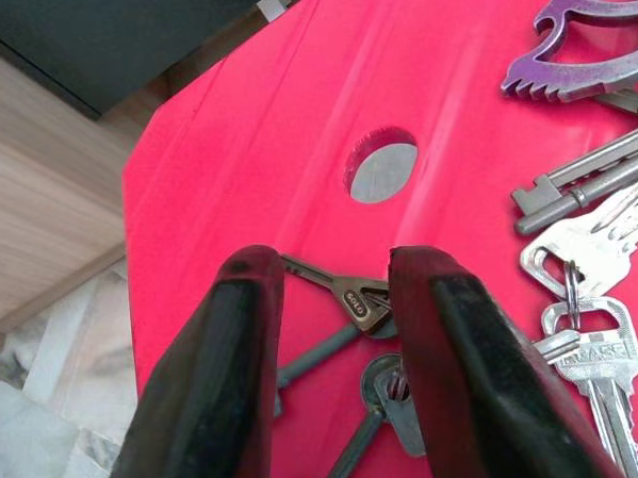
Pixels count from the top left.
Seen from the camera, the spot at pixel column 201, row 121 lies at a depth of 234 mm.
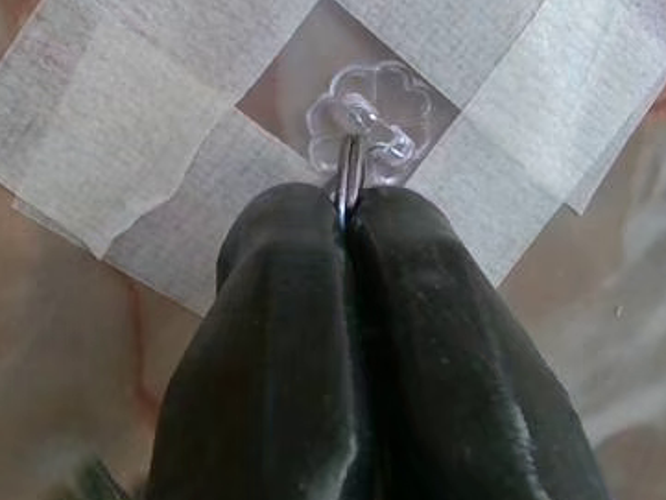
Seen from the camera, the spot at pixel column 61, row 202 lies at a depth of 105 mm.
